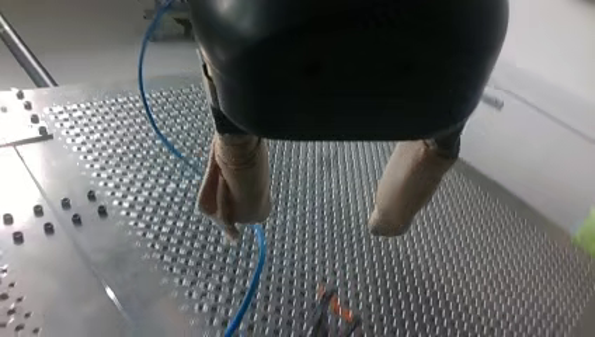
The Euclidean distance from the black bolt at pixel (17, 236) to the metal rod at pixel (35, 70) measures 41.8 cm.
